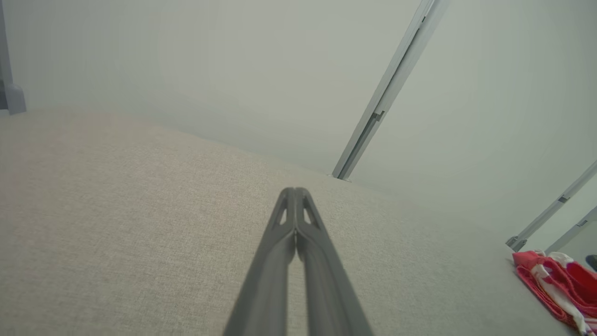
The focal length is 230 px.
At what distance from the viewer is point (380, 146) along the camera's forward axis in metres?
0.767

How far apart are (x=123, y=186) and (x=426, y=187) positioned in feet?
2.982

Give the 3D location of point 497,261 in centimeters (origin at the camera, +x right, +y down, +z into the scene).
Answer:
(38.7, 16.1, 42.7)

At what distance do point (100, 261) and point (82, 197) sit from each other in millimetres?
82

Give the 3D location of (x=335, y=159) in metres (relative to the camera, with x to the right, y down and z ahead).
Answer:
(0.125, -0.063, 0.765)

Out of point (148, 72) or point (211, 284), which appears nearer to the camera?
point (211, 284)

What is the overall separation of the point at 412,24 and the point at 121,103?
81.5 cm

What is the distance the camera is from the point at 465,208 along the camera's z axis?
2.994 feet

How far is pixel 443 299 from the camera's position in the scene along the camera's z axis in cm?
27.7

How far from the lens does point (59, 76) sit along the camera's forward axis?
1.866ft

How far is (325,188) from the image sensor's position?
1.365ft

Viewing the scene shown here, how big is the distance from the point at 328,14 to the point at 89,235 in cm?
64.6

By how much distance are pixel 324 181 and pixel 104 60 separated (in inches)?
25.00

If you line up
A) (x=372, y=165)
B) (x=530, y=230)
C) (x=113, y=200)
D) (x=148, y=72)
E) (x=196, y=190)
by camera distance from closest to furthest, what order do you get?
(x=113, y=200)
(x=196, y=190)
(x=148, y=72)
(x=372, y=165)
(x=530, y=230)

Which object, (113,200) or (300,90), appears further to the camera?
(300,90)

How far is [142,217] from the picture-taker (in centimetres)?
22.3

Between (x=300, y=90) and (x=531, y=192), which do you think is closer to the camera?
(x=300, y=90)

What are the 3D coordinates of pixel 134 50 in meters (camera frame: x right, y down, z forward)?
(-0.409, -0.321, 0.559)

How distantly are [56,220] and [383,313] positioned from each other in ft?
1.031

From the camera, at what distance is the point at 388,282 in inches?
10.49

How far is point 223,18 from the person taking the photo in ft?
1.798

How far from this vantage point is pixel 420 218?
460 millimetres

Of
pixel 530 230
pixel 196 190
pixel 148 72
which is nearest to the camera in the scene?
pixel 196 190
